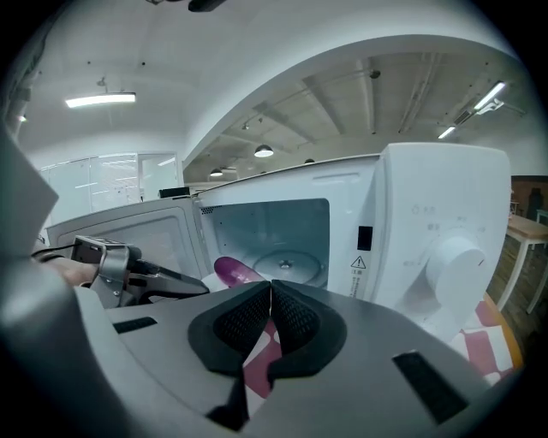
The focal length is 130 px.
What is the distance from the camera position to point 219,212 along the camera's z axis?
32.7 cm

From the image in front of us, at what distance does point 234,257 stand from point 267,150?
3390 millimetres

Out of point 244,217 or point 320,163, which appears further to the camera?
point 244,217

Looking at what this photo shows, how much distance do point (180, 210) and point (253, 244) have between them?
25.1cm

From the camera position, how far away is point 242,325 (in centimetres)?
6.8

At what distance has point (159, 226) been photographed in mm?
226

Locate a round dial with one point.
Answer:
(454, 256)

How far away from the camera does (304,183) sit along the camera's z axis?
0.123 meters

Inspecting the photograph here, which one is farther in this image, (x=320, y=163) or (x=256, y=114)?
(x=256, y=114)

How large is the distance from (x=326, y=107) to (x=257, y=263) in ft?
13.717

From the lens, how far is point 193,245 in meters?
0.274

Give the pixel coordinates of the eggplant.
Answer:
[233, 271]

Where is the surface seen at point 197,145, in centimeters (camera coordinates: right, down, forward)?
(-147.7, -140.9, 215.5)

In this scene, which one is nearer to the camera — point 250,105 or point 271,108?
point 250,105

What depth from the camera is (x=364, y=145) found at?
375.6 centimetres

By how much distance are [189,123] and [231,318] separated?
3.539 m

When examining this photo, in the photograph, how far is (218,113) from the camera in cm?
154.8

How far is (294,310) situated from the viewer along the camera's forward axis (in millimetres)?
73

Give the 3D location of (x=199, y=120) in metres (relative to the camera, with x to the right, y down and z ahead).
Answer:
(-1.410, -1.854, 1.955)

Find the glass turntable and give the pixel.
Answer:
(286, 262)
